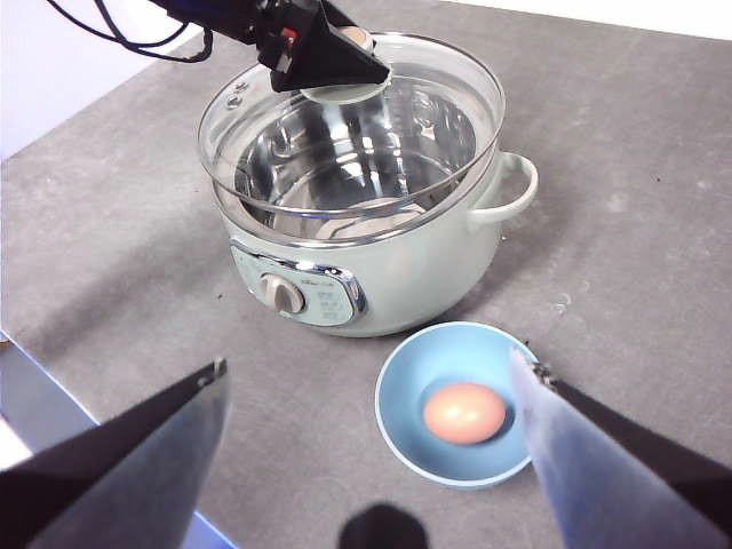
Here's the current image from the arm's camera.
Centering the tool tip on the egg calls for a sideways translation of 6.5 centimeters right.
The egg lies ahead of the gripper tips, along the gripper axis, by 18.9 centimeters.
